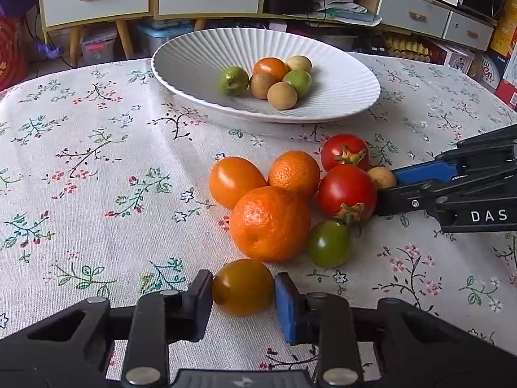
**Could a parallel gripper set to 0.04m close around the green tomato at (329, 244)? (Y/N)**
Y

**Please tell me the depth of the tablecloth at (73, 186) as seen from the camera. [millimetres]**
approximately 212mm

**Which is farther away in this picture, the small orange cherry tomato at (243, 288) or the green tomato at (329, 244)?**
the green tomato

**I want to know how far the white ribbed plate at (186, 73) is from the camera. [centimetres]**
approximately 28.3cm

